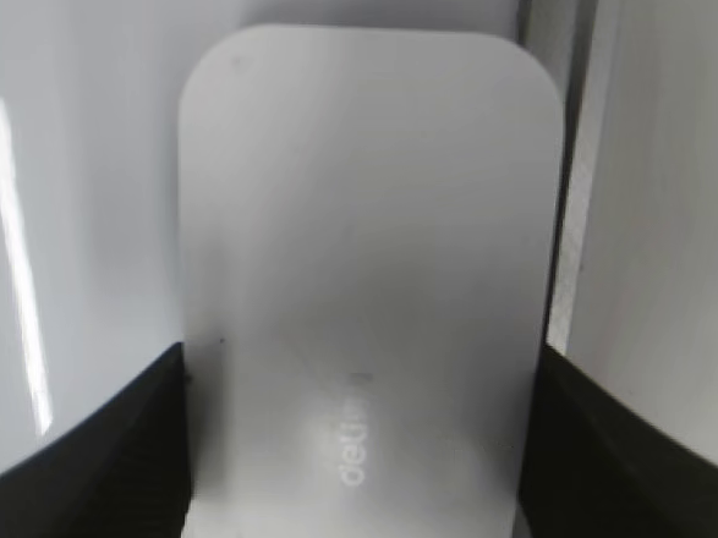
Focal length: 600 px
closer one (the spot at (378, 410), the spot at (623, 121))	The spot at (378, 410).
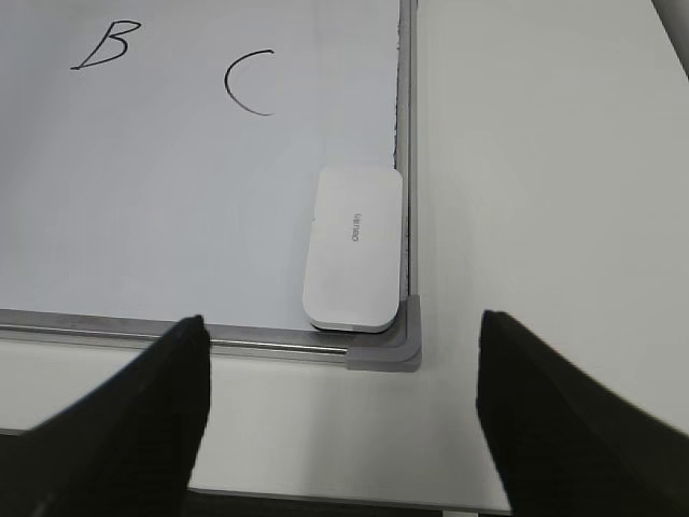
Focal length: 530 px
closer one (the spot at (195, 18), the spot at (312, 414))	The spot at (312, 414).
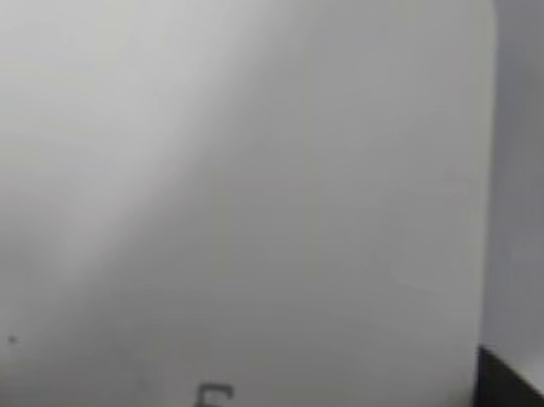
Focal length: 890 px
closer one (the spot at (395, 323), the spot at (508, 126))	The spot at (395, 323).
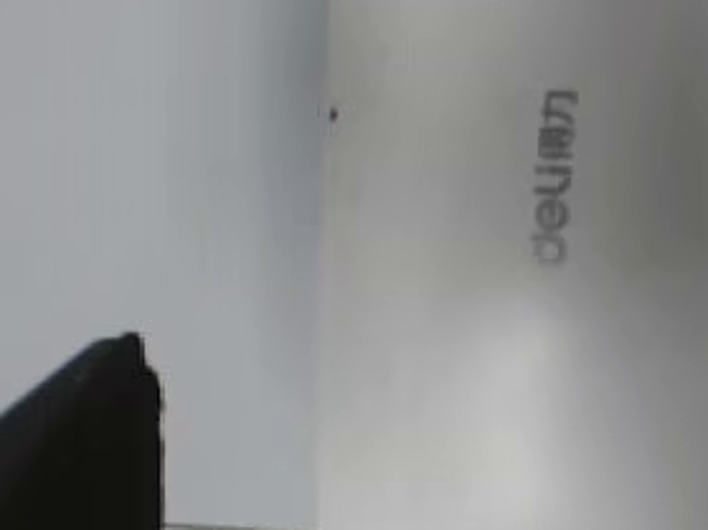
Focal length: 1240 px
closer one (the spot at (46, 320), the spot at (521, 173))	The spot at (521, 173).
